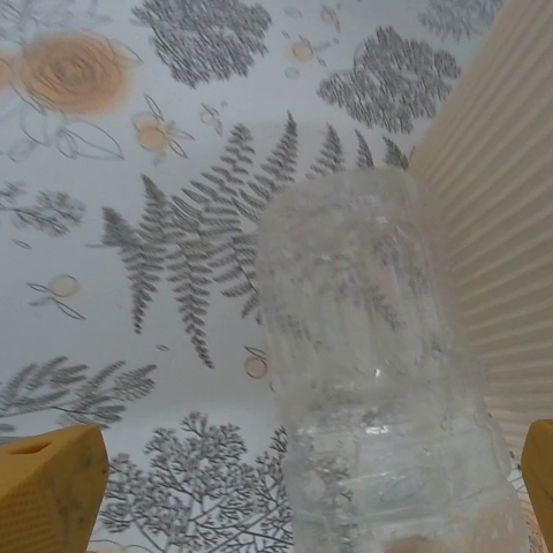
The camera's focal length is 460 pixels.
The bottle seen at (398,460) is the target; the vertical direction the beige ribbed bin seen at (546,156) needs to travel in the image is down.
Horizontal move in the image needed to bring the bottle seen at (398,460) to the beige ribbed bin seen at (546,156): right.
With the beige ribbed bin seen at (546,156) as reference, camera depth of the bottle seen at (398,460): farther.
